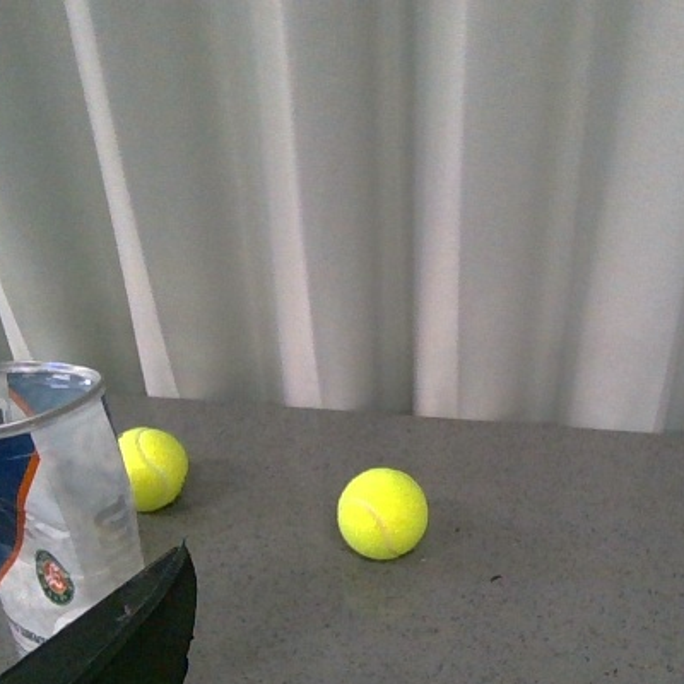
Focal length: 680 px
* **camera-to-can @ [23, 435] distance:** 31.2 cm
* **the can lateral side vs the fingertips:** left
